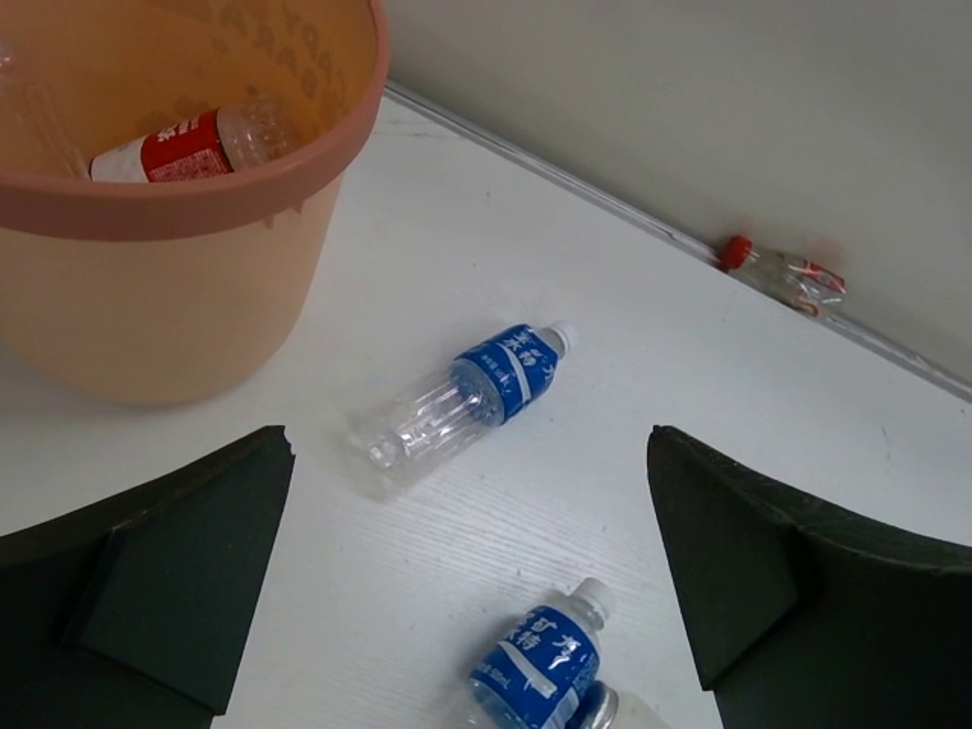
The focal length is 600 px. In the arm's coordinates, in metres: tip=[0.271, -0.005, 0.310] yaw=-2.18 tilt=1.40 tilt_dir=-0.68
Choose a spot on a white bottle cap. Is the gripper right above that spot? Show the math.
White bottle cap: pixel (593, 591)
Where the gripper would land: (317, 598)
Gap right in the picture ≈ 0.189 m
Gap up in the picture ≈ 0.007 m
Picture right, in the arm's axes = (cos(yaw), sin(yaw)) = (cos(-2.18), sin(-2.18)) = (-0.572, -0.820)
Picture up, in the arm's axes = (-sin(yaw), cos(yaw)) = (0.820, -0.572)
Move = gap right × picture right + gap up × picture up = 0.189 × (-0.572, -0.820) + 0.007 × (0.820, -0.572) = (-0.102, -0.159) m
Goal = tip + move = (0.271, -0.005) + (-0.102, -0.159) = (0.169, -0.164) m
Length of the move = √((-0.102)² + (-0.159)²) = 0.189 m
Lined up (within 0.02 m)? 0.189 ≥ 0.02, so no
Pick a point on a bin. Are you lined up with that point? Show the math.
Bin: pixel (149, 295)
Where the gripper would land: (317, 598)
Gap right in the picture ≈ -0.110 m
Gap up in the picture ≈ 0.104 m
Picture right, in the arm's axes = (cos(yaw), sin(yaw)) = (cos(-2.18), sin(-2.18)) = (-0.572, -0.820)
Picture up, in the arm's axes = (-sin(yaw), cos(yaw)) = (0.820, -0.572)
Move = gap right × picture right + gap up × picture up = -0.110 × (-0.572, -0.820) + 0.104 × (0.820, -0.572) = (0.148, 0.031) m
Goal = tip + move = (0.271, -0.005) + (0.148, 0.031) = (0.419, 0.026) m
Length of the move = √(0.148² + 0.031²) = 0.151 m
Lined up (within 0.02 m)? 0.151 ≥ 0.02, so no
